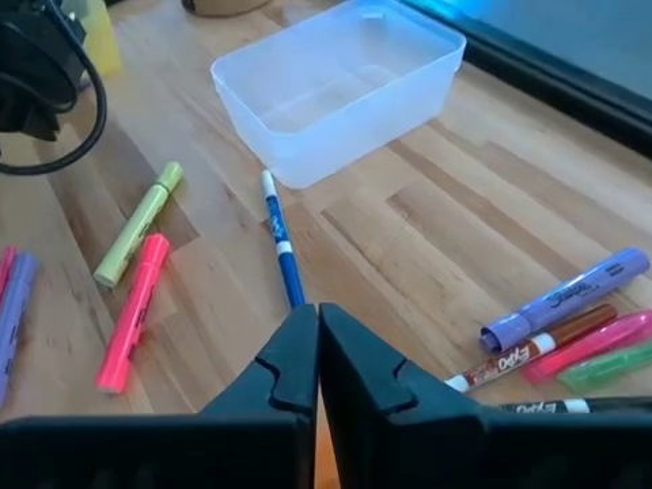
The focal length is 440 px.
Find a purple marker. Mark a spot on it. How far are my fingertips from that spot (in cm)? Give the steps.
Where the fingertips would meet: at (322, 318), depth ≈ 10.9 cm
Purple marker: at (613, 272), depth ≈ 27.5 cm
Ahead = object depth − fingertip depth = 27.5 − 10.9 = 16.6 cm
Right of the fingertips ≈ 20.1 cm
Down from the fingertips ≈ 0.0 cm
Total distance = √(ahead² + right² + down²) = √(16.6² + 20.1² + 0.0²) = 26.1 cm
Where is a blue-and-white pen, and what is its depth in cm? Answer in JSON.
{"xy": [275, 209], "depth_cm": 34.7}
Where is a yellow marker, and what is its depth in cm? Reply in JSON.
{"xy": [112, 266], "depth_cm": 32.7}
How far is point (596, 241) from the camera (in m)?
0.30
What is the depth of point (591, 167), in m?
0.34
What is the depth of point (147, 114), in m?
0.46
